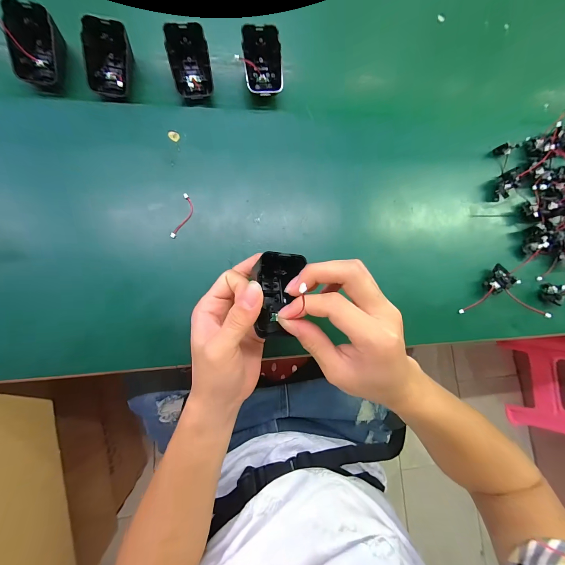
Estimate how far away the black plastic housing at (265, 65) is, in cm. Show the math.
Edge pixels: (259, 25), (265, 96)
True size: about 8.6 cm
Size in pixels = sqrt((265 - 259)^2 + (96 - 25)^2) = 71 px
Focal length: about 260 px
Depth = focal length * true size / size in pixels = 260 * 8.6 / 71 = 31.5 cm
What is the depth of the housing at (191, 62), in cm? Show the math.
Edge pixels: (181, 23), (197, 101)
True size: about 9.1 cm
Size in pixels = sqrt((197 - 181)^2 + (101 - 23)^2) = 80 px
Depth = focal length * true size / size in pixels = 260 * 9.1 / 80 = 29.6 cm
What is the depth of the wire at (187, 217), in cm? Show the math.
Edge pixels: (188, 194), (173, 239)
True size: about 5.3 cm
Size in pixels = sqrt((188 - 173)^2 + (239 - 194)^2) = 47 px
Depth = focal length * true size / size in pixels = 260 * 5.3 / 47 = 29.3 cm
